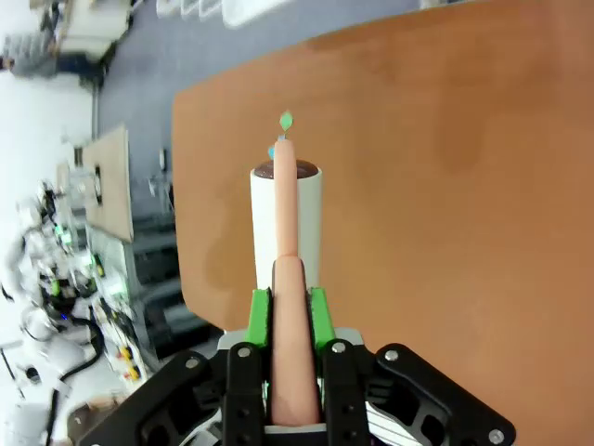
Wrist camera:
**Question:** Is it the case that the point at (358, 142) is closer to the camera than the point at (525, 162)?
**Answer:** no

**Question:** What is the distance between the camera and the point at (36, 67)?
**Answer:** It's roughly 316.6 cm from the lens.

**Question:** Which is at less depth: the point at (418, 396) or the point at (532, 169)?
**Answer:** That would be the point at (418, 396).

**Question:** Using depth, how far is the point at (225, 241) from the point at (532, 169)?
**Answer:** About 57.3 cm, straight-line.

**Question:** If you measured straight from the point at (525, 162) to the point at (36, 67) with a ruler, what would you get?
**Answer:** Estimated: 521.8 cm.

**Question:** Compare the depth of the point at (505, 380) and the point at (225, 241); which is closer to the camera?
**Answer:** I'd say the point at (505, 380).

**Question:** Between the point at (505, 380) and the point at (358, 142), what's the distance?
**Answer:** About 37.7 cm.

